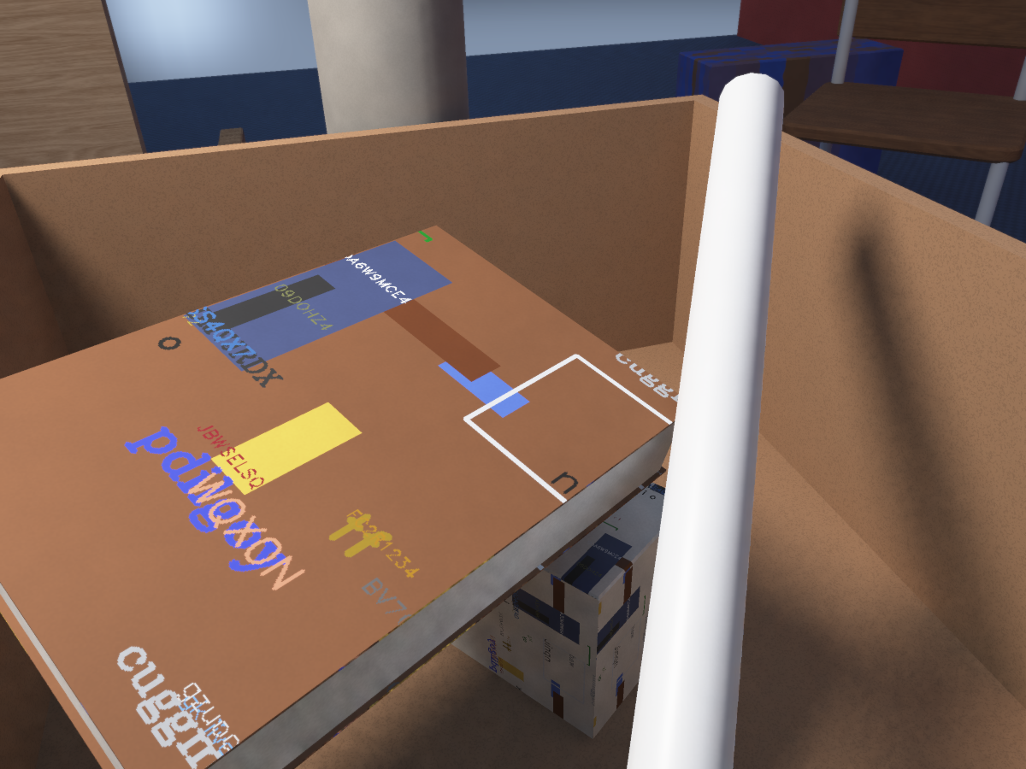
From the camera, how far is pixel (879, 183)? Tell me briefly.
Close to 35.8 cm.
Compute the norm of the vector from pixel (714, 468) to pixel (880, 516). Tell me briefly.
That's roughly 20.8 cm.
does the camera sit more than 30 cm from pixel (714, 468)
No
